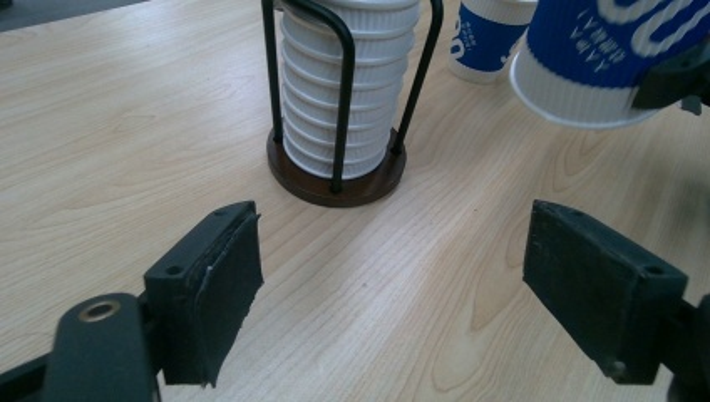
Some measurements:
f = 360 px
Input: In this picture, how far from the camera is point x=24, y=39? Roughly is fine. Write numbers in words.
Output: three hundred thirty-five millimetres
Input: In this picture, how far from the camera is point x=20, y=175? Roughly is fine. Write numbers in words.
Output: two hundred thirty-nine millimetres
Input: In this picture, how far from the camera is point x=570, y=340? Roughly is fine. Write numbers in words.
Output: two hundred sixteen millimetres
Input: In this picture, how far from the camera is point x=350, y=240? Roughly is fine. Write numbers in words.
Output: two hundred forty-two millimetres
Input: In this picture, how far from the camera is point x=632, y=287? Roughly is fine. Write numbers in words.
Output: sixty-five millimetres
